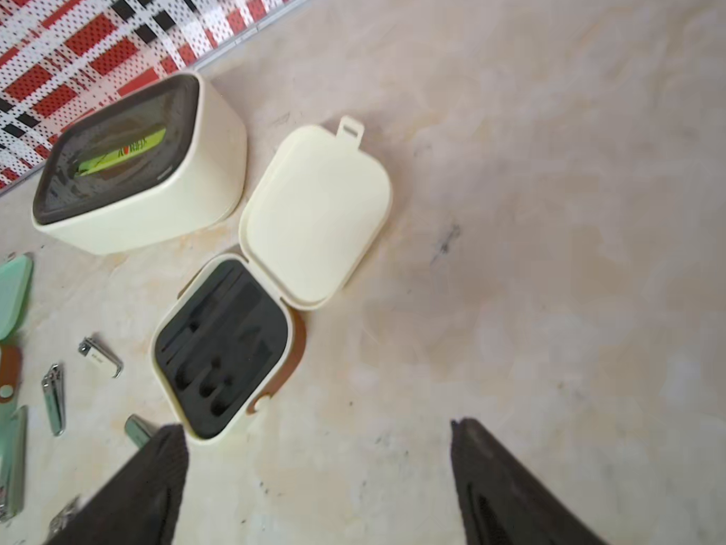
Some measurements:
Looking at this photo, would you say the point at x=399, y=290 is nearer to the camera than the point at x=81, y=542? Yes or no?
No
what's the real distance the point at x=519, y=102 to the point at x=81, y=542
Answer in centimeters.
About 29.9 cm
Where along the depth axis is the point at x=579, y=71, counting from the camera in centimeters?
About 25.5 cm
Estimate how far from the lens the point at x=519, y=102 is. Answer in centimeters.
About 26.1 cm
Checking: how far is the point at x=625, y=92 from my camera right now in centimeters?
About 24.2 cm
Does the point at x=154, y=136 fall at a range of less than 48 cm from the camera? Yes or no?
Yes
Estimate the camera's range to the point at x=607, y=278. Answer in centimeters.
About 21.2 cm
